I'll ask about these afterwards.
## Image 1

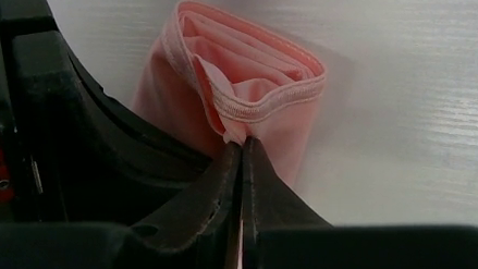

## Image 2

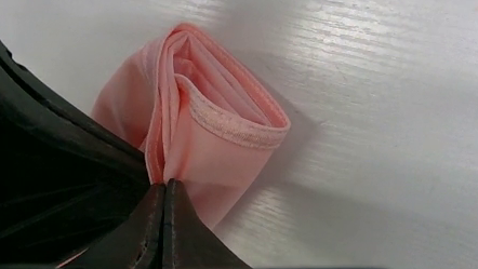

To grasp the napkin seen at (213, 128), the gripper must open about 69 mm.
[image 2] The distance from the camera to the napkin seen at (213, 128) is 142 mm.
